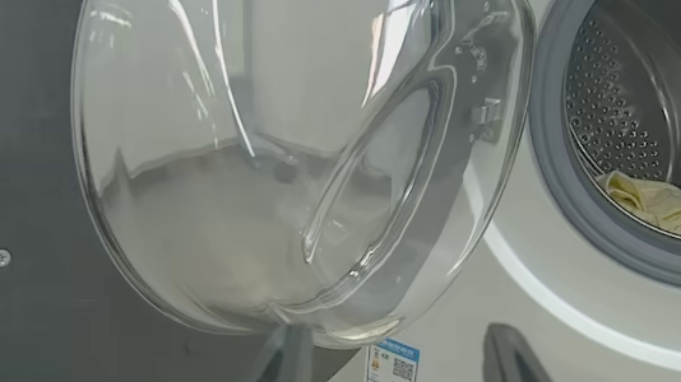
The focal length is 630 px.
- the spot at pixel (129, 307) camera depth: 320 mm
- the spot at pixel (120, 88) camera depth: 276 mm
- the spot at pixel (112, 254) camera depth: 305 mm
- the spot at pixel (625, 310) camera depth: 572 mm
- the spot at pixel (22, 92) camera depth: 252 mm
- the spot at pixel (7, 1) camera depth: 239 mm
